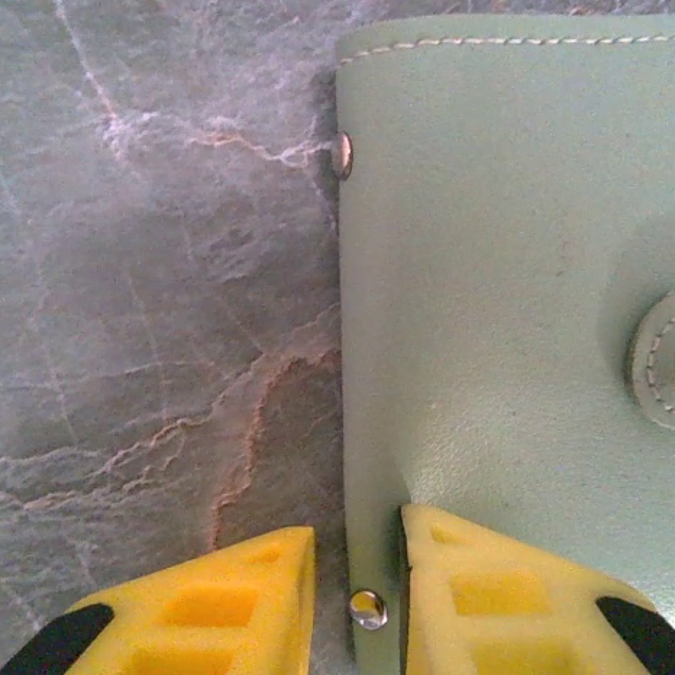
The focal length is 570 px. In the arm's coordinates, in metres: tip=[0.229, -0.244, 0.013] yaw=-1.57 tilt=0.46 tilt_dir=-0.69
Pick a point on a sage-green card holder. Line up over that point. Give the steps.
Sage-green card holder: at (575, 193)
Where the gripper would land: (352, 539)
Gap right in the picture ≈ 0.032 m
Gap up in the picture ≈ 0.055 m
Picture right, in the arm's axes = (cos(yaw), sin(yaw)) = (cos(-1.57), sin(-1.57)) = (0.001, -1.000)
Picture up, in the arm's axes = (-sin(yaw), cos(yaw)) = (1.000, 0.001)
Move = gap right × picture right + gap up × picture up = 0.032 × (0.001, -1.000) + 0.055 × (1.000, 0.001) = (0.055, -0.032) m
Goal = tip + move = (0.229, -0.244) + (0.055, -0.032) = (0.284, -0.276) m
Distance to move = √(0.055² + (-0.032)²) = 0.064 m
Lined up to begin with (within 0.02 m)? 0.064 ≥ 0.02, so no
